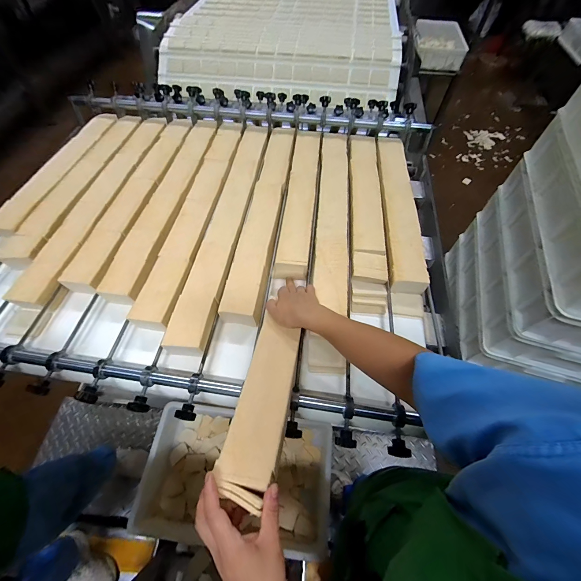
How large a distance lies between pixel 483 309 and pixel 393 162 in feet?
1.93

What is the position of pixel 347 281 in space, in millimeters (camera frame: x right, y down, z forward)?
(123, -19, 592)

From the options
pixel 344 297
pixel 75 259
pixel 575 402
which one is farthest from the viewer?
pixel 75 259

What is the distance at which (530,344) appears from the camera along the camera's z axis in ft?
2.56

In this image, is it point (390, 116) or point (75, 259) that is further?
point (390, 116)

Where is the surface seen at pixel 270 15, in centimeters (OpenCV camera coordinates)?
(-10.5, -140.5, 139.4)

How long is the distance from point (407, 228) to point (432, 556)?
59.6cm

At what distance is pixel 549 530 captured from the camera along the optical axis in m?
0.17

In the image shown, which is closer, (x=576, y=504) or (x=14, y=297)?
(x=576, y=504)

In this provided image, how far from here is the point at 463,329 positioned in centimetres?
101.7

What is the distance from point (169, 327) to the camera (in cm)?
55.6

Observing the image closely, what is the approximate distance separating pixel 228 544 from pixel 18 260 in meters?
0.79

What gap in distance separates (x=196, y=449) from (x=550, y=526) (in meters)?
1.18

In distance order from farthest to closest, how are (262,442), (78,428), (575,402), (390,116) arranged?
(78,428) → (390,116) → (262,442) → (575,402)

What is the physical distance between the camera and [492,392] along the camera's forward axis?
26.9 centimetres

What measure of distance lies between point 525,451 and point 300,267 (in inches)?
18.77

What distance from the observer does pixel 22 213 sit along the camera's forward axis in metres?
0.72

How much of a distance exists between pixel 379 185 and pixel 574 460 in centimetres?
71.5

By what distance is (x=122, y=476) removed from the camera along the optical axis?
1158mm

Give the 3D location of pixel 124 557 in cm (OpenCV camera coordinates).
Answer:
(-63.9, 103.2, 105.3)

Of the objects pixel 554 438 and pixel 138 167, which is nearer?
pixel 554 438

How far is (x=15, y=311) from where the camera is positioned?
63.1 centimetres

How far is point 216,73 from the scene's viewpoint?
1.26 m
